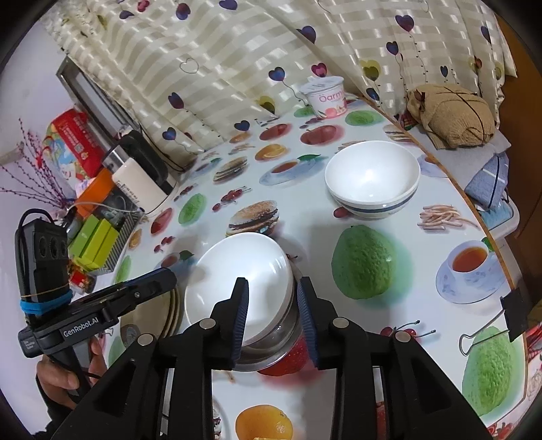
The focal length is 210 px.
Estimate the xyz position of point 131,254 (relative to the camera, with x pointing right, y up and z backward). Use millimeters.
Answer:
(-375, -67, -471)

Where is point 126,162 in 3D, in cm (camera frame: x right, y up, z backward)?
(-37.8, 17.7, -43.2)

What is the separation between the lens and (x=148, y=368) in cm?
5.0

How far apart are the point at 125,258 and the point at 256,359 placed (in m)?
0.514

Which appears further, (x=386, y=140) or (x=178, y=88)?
(x=178, y=88)

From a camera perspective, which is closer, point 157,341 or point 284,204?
point 157,341

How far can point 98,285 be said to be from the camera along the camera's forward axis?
19.54 inches

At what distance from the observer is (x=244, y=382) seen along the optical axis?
17.9cm

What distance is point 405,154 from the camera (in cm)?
19.4

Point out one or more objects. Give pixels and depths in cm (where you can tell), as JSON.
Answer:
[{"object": "binder clip", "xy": [508, 318]}, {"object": "blue band", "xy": [377, 211]}, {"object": "yogurt tub", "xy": [327, 96], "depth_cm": 39.0}, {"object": "steel bowl", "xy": [271, 349], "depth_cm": 15.1}, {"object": "electric kettle", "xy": [142, 179], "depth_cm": 47.4}]

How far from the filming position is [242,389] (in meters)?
0.174

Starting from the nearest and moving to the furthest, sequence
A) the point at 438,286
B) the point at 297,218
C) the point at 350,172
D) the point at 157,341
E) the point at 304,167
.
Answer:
the point at 157,341
the point at 438,286
the point at 350,172
the point at 297,218
the point at 304,167

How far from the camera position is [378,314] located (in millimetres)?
168

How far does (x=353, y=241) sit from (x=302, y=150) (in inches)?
9.55

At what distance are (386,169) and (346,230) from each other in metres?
0.096

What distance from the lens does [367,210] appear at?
0.185m

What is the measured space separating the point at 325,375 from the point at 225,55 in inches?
27.40

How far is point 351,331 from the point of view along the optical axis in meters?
0.071
